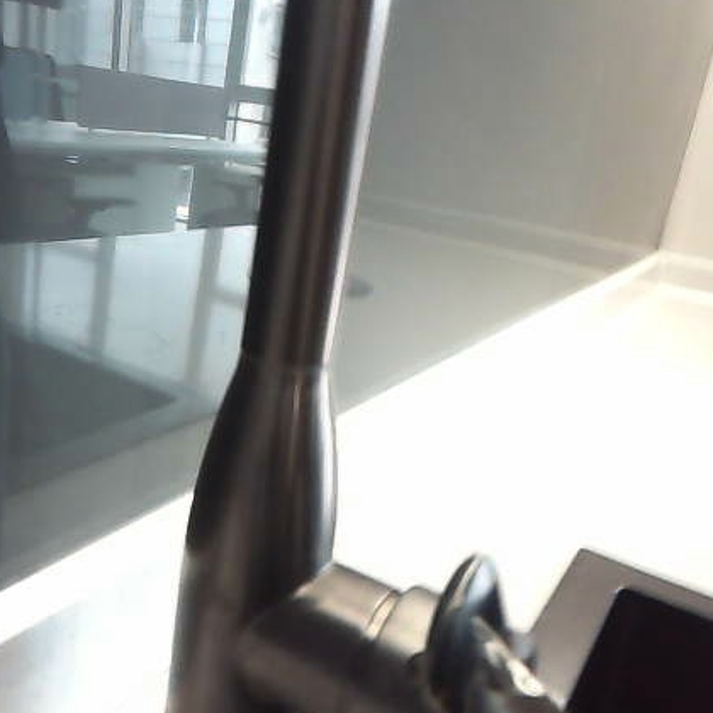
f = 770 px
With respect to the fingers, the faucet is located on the right.
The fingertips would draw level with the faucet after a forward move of 6.4 cm.
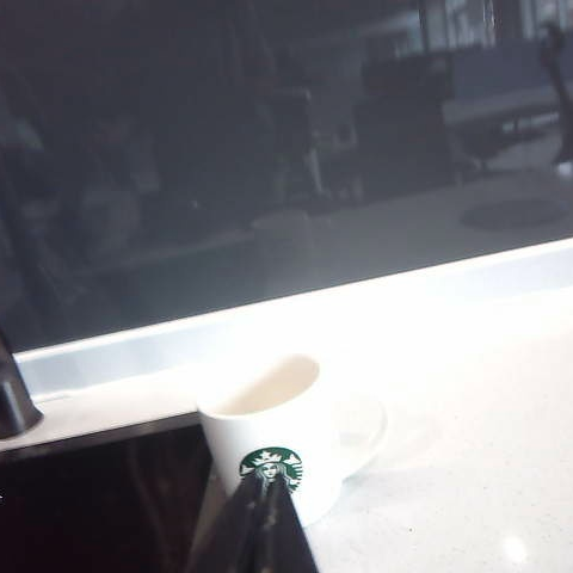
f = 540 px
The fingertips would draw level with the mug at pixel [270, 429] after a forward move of 16.3 cm.
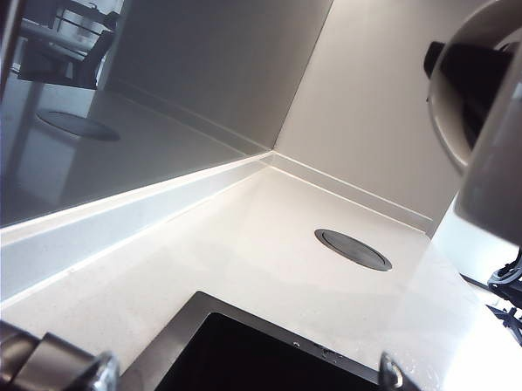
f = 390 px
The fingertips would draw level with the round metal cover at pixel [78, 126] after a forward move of 25.5 cm.
